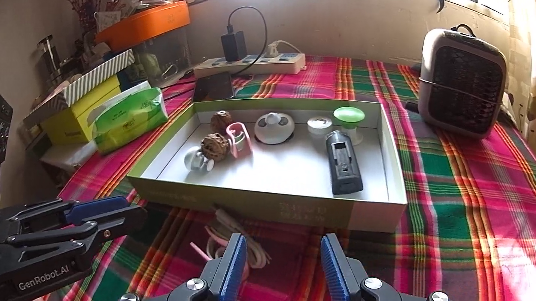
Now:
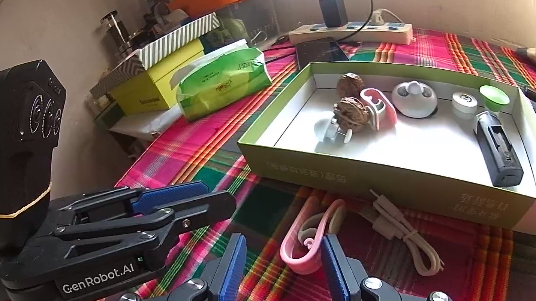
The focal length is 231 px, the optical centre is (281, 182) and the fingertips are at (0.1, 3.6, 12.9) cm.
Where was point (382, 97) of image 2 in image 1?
[243, 130]
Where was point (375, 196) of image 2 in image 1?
[215, 210]
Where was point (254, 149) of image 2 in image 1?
[139, 181]
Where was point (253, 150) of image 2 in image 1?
[138, 181]
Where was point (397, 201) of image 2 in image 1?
[237, 213]
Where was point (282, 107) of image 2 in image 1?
[164, 144]
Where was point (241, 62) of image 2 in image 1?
[144, 102]
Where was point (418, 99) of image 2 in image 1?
[275, 127]
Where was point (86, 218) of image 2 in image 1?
[28, 228]
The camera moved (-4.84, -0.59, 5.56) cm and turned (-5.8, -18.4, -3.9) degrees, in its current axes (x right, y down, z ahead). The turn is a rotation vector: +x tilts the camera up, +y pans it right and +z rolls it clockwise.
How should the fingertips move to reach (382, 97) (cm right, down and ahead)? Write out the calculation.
In image 1: (243, 130)
Lens distortion: too large to triangulate
Depth by eye ~ 18.5 cm
Right of the camera ~ 9.1 cm
Down from the camera ~ -7.6 cm
Offset = (right, down, depth) - fingertips = (9.1, -7.6, 18.5) - (0.1, 3.6, 12.9) = (9.0, -11.2, 5.6) cm
Between the fingers? no
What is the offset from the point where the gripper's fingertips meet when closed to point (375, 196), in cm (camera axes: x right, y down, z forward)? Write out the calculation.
In image 1: (215, 210)
Lens distortion: too large to triangulate
Depth by eye ~ 12.4 cm
Right of the camera ~ 5.4 cm
Down from the camera ~ 0.8 cm
Offset = (right, down, depth) - fingertips = (5.4, 0.8, 12.4) - (0.1, 3.6, 12.9) = (5.3, -2.8, -0.5) cm
Between the fingers? no
